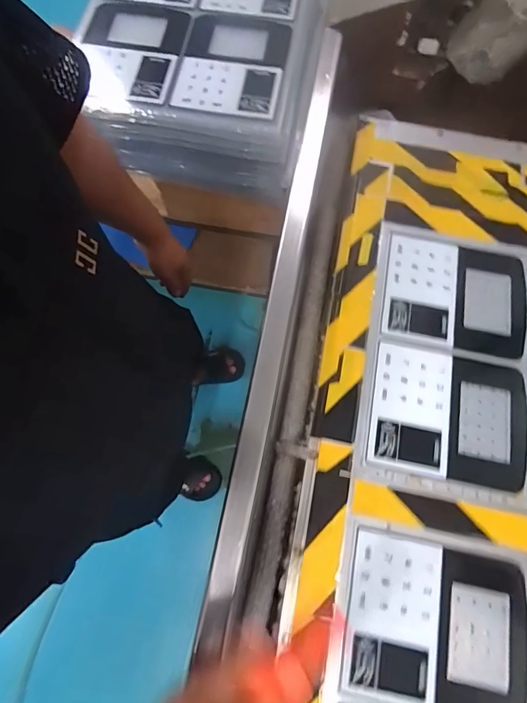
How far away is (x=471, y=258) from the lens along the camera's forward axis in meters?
0.549

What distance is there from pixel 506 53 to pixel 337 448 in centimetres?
61.9

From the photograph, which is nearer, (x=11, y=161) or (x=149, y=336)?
(x=11, y=161)

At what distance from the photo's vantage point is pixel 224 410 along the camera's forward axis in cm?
133.8

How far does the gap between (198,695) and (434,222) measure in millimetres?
563

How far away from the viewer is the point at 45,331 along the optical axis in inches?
17.35

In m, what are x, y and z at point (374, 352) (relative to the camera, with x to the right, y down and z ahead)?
(0.138, -0.001, 0.519)

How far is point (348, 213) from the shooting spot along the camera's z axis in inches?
21.64

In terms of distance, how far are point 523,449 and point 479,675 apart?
229 mm

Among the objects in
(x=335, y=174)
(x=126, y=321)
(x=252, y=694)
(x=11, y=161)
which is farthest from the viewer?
(x=335, y=174)

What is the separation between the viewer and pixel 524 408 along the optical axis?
1.667 ft

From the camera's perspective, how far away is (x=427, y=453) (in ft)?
1.624

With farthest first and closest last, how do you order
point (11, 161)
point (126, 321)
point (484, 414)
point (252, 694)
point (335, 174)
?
point (335, 174)
point (484, 414)
point (126, 321)
point (11, 161)
point (252, 694)

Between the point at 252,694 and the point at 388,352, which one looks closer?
the point at 252,694

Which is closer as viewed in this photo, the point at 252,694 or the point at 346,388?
the point at 252,694

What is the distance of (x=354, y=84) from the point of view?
26.05 inches

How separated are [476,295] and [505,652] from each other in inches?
15.21

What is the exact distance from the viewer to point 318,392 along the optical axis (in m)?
0.511

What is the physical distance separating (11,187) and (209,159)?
0.996ft

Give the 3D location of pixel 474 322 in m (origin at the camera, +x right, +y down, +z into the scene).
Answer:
(0.272, -0.040, 0.532)

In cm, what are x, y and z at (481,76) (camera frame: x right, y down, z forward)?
(34.2, -43.0, 60.4)

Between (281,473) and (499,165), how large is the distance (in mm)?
525

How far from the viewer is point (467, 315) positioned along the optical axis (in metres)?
0.535
